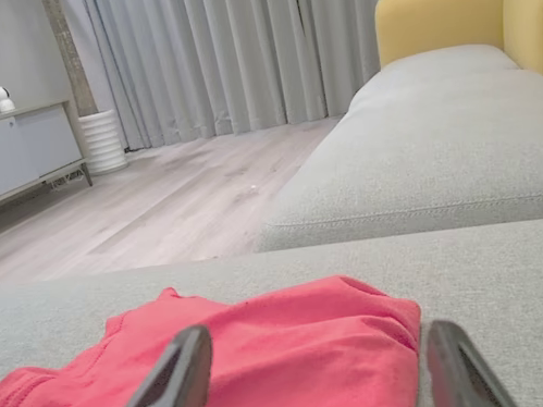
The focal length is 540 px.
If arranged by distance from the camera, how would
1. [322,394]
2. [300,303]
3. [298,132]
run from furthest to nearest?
[298,132] → [300,303] → [322,394]

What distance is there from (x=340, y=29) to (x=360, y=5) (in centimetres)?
19.5

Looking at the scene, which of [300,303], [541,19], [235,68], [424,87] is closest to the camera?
[300,303]

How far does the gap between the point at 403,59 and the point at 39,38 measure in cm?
231.3

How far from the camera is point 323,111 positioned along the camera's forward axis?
398.7 centimetres

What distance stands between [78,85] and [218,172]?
1.32 m

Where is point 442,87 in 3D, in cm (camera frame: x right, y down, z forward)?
(42.0, -28.2, 135.3)

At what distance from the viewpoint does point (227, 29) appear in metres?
3.98

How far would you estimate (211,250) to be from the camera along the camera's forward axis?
1718 mm

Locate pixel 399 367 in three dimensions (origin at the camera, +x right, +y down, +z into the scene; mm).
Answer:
(59, 75, 236)

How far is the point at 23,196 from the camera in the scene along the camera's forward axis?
10.969ft

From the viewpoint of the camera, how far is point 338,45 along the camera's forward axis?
3.83m

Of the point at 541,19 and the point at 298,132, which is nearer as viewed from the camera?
the point at 541,19

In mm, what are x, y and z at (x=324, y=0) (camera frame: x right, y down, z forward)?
(358, -1312, 3762)

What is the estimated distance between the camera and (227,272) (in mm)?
480

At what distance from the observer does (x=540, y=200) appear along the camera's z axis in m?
0.62

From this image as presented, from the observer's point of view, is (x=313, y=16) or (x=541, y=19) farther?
(x=313, y=16)

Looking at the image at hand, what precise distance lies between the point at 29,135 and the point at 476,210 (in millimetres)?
2741

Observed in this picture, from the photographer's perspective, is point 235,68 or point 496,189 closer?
point 496,189

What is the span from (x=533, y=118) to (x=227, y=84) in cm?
339.5

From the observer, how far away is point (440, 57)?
7.885 feet

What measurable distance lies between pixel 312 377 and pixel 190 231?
1.79 metres

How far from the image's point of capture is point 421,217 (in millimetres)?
663
